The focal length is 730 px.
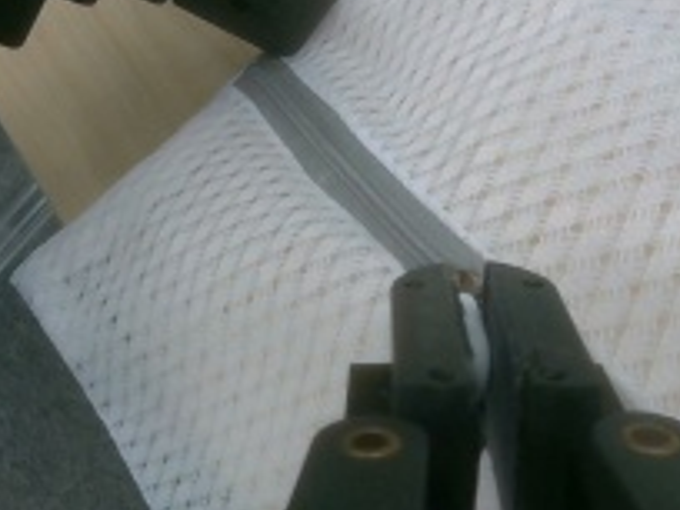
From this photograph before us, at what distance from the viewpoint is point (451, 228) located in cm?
17.4

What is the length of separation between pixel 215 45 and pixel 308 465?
7.53 inches

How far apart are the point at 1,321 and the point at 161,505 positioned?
1.084 m

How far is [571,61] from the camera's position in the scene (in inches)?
6.81

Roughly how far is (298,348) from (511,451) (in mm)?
106

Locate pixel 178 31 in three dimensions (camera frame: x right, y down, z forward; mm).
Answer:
(-52, -73, 244)

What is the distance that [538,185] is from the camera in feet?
0.549

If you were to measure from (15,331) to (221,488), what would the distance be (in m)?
1.064

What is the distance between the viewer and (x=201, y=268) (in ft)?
0.638

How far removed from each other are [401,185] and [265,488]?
8.1 centimetres

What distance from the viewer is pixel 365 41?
20.4 cm

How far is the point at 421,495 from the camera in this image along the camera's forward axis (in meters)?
0.062

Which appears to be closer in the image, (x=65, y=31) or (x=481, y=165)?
(x=481, y=165)

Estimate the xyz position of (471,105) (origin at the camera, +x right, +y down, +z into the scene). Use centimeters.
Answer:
(3.4, -3.8, 18.3)

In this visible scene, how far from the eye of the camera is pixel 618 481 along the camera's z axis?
0.062 meters

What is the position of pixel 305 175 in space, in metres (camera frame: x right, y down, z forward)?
(-0.009, -0.021, 0.195)

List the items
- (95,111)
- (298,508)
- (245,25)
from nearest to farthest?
1. (298,508)
2. (245,25)
3. (95,111)

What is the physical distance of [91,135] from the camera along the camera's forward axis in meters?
0.249

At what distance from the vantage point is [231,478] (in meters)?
0.177

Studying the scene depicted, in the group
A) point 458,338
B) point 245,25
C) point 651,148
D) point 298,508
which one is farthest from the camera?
point 245,25

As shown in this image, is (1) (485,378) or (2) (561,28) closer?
(1) (485,378)

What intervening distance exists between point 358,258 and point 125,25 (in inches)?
5.37

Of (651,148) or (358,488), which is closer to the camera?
(358,488)
